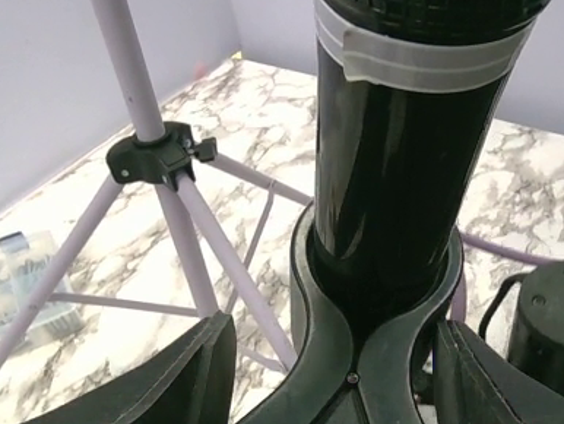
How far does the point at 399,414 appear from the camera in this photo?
11.3 cm

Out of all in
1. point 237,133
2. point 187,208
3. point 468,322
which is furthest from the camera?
point 237,133

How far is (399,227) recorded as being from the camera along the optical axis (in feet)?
0.368

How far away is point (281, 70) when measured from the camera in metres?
1.018

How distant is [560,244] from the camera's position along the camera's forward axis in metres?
0.624

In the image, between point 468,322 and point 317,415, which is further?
point 468,322

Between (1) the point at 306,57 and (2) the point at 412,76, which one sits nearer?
(2) the point at 412,76

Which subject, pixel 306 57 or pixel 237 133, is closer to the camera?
pixel 237 133

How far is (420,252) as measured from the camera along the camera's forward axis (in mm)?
120

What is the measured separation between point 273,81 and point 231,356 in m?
0.889

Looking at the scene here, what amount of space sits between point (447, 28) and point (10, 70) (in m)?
0.775

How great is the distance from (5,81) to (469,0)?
0.776 metres

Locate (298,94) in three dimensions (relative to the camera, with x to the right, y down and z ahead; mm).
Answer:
(29, -189, 949)

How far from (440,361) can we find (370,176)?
0.194 ft

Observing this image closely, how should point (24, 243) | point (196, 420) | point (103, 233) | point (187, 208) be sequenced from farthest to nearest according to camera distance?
1. point (103, 233)
2. point (24, 243)
3. point (187, 208)
4. point (196, 420)

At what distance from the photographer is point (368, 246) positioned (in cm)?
11.8

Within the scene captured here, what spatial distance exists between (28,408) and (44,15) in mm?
481

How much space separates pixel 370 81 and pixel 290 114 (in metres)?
0.825

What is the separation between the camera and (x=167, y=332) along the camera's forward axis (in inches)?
23.43

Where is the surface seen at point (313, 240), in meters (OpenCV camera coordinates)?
(0.008, 0.007, 0.140)

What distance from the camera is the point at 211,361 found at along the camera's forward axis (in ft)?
0.395

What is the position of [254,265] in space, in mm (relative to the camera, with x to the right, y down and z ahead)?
(-29, 61, 655)

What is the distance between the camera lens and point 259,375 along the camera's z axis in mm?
541
